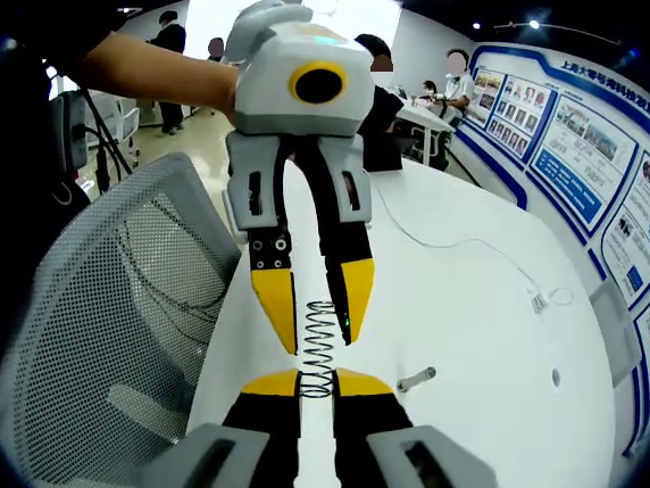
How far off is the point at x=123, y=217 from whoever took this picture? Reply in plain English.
Estimated at 6.6 inches.
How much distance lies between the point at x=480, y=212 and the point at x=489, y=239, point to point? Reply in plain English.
5.2 inches
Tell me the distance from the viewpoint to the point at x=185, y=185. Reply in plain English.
The point at x=185, y=185 sits about 9.0 inches away.
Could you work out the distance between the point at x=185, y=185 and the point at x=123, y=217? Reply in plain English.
Roughly 3.2 inches.
